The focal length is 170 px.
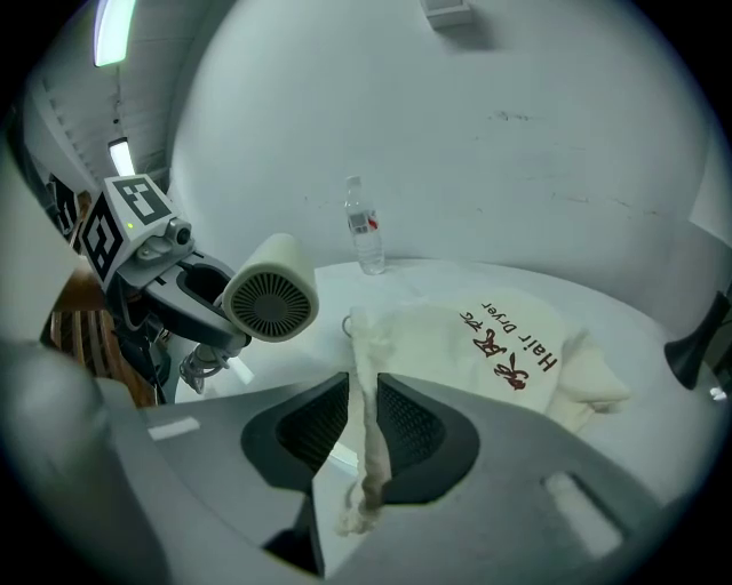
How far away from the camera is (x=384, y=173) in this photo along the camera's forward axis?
365 millimetres

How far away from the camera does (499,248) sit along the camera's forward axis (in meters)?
0.323

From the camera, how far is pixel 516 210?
0.868 ft

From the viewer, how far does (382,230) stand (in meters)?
0.457

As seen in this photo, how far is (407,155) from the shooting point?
31.8cm

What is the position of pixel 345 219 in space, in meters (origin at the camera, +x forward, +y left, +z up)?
(0.496, 0.055, 0.210)

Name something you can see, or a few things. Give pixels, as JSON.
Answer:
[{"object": "bag", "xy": [491, 342]}]

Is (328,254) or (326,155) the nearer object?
(326,155)

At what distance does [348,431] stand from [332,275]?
38.1 cm

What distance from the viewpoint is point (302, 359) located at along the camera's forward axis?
0.249 meters

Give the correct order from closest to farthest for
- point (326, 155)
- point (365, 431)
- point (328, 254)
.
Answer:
point (365, 431) → point (326, 155) → point (328, 254)

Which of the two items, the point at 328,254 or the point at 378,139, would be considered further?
the point at 328,254

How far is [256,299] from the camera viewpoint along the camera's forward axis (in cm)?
11.2

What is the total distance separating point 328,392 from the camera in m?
0.082

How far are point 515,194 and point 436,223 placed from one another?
0.181 meters

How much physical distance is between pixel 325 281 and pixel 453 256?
334 millimetres

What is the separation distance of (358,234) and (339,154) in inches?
9.58

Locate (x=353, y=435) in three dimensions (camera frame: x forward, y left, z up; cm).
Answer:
(14.5, 1.0, -14.9)
